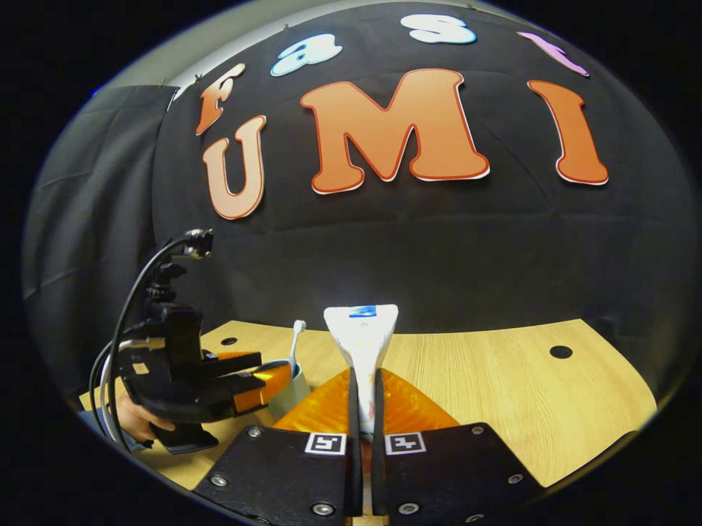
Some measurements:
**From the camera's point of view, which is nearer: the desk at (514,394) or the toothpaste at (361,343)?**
toothpaste

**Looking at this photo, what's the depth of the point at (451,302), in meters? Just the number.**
0.459

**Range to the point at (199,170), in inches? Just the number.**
24.0

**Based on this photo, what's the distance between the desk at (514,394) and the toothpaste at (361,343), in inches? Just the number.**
12.1

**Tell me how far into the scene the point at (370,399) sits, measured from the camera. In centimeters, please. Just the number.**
9.8

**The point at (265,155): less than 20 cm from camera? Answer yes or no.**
no

